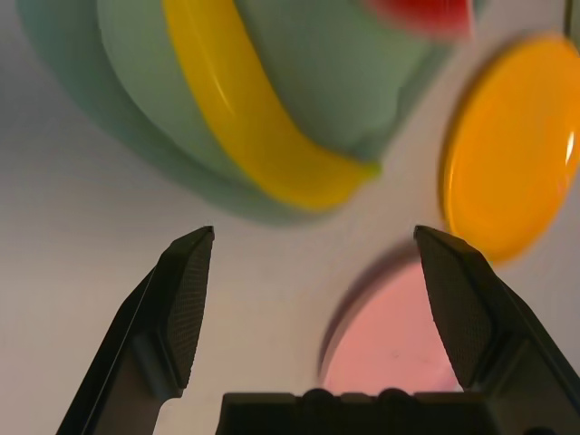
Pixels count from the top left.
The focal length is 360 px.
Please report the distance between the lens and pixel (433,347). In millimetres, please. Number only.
354
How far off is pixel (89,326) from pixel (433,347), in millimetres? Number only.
308
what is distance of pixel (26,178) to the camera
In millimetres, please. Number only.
171
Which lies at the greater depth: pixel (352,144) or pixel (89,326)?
pixel (352,144)
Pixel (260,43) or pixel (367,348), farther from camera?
pixel (367,348)
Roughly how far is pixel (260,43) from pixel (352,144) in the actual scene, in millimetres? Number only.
92
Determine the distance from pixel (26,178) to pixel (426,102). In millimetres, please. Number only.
262
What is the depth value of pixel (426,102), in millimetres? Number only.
270
